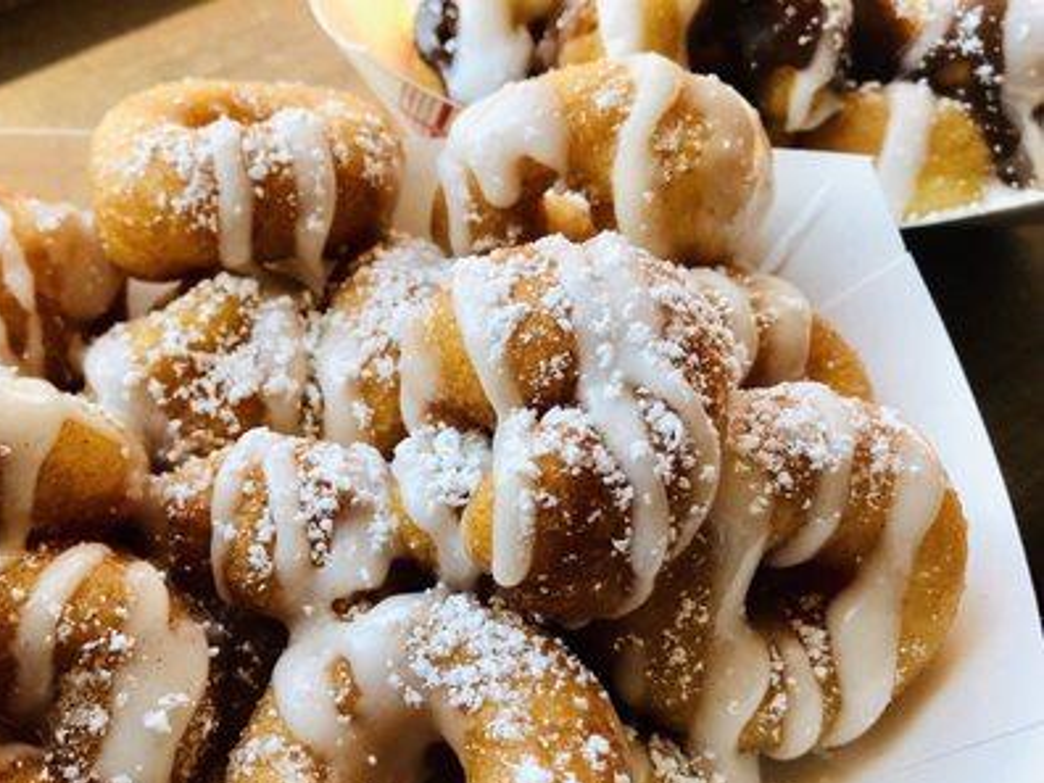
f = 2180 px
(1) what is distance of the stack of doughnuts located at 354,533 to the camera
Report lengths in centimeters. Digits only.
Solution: 29.0
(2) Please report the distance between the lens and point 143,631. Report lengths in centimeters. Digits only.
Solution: 28.0
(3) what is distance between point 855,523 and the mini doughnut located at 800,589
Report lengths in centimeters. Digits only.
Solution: 1.5
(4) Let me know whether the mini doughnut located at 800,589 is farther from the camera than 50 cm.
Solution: no
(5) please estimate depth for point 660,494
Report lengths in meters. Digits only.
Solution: 0.267
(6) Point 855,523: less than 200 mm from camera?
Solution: no
